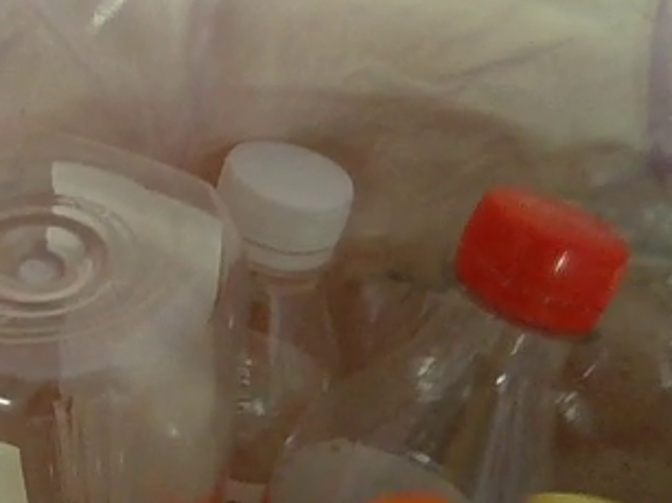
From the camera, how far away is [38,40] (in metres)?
0.110

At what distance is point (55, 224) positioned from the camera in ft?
0.429

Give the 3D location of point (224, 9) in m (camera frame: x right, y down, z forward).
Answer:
(-0.018, -0.039, 0.133)

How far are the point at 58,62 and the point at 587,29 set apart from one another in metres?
0.109

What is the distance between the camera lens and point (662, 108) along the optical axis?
0.639 ft

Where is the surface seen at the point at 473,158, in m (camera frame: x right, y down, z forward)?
(0.032, -0.022, 0.206)

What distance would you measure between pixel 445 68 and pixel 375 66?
0.017 meters

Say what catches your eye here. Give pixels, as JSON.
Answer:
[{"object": "barcode bottle", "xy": [27, 429]}]

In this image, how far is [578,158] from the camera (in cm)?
20.9

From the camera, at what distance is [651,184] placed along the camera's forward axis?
0.217 meters

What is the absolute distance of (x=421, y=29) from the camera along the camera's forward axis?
166mm

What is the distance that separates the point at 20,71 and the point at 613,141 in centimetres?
14.1

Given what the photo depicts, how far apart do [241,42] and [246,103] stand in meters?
0.017

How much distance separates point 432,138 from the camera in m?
0.200

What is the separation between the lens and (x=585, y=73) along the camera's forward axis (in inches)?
7.35
